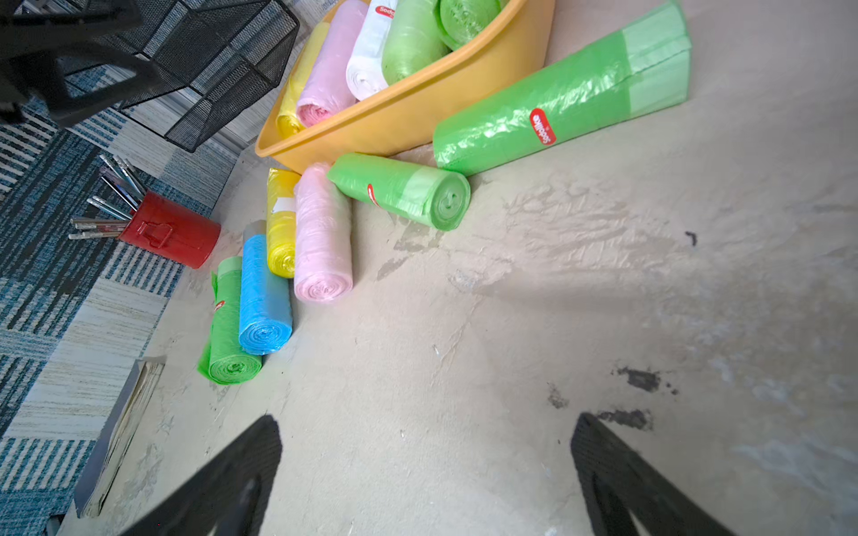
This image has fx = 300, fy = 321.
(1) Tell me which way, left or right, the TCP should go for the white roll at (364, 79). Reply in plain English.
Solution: From what I can see, left.
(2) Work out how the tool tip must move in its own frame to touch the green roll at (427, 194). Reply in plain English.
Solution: 0 inches right, 1 inch up and 6 inches forward.
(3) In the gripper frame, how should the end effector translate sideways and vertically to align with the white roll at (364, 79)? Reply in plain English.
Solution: In the end effector's frame, pointing the fingers straight at the white roll at (364, 79) calls for a shift of 2 inches left and 4 inches up.
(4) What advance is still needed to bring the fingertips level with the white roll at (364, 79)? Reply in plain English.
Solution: I'd say 9 inches.
